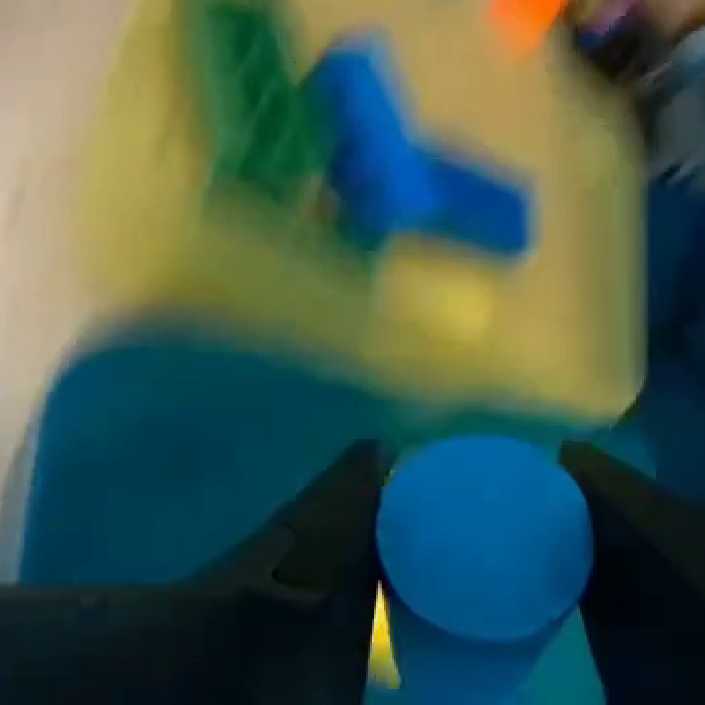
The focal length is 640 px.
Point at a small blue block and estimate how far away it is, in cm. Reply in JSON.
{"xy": [482, 202], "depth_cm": 25.4}
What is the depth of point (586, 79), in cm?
37.6
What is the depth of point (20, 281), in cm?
16.3
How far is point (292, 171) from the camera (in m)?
0.198
